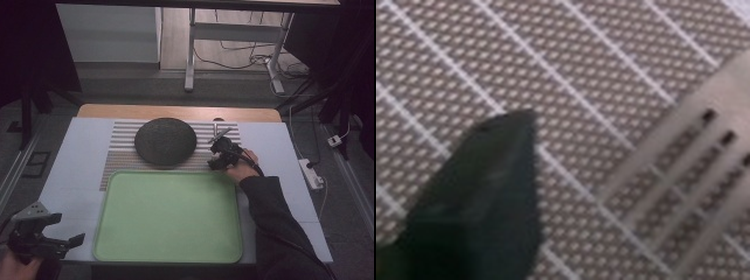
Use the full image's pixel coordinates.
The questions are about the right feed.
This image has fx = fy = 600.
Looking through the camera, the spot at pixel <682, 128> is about 4.6 in away.
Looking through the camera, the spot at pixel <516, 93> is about 4.6 in away.
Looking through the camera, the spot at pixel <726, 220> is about 4.5 in away.
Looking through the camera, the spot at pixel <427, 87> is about 4.6 in away.
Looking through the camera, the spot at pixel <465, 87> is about 4.6 in away.
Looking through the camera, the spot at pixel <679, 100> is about 4.6 in away.
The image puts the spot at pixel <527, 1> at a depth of 4.7 in.
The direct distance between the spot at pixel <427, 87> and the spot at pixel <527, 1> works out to 1.0 in.
